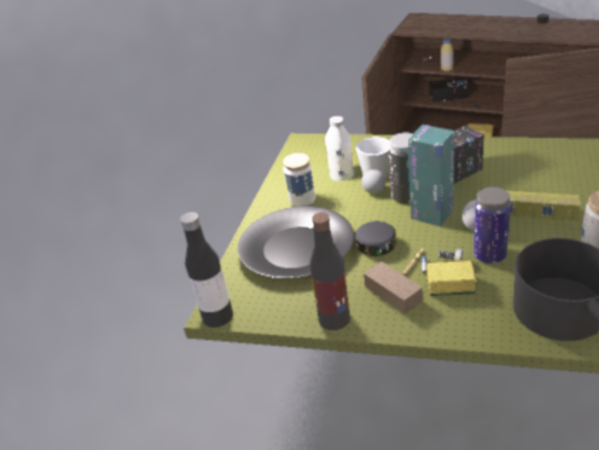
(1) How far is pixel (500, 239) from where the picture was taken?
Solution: 119.2 centimetres
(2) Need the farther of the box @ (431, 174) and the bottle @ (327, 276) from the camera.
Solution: The box
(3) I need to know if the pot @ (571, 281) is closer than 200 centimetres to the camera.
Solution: Yes
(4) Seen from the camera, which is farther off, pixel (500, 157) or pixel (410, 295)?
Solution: Pixel (500, 157)
